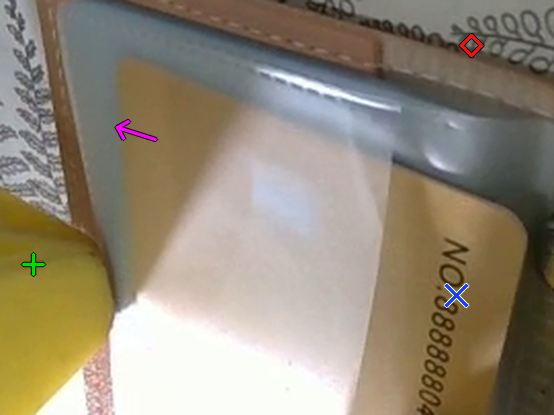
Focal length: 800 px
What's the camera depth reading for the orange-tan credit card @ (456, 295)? 80 millimeters
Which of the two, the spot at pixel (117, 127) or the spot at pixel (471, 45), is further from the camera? the spot at pixel (117, 127)
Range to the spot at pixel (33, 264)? 112 millimeters
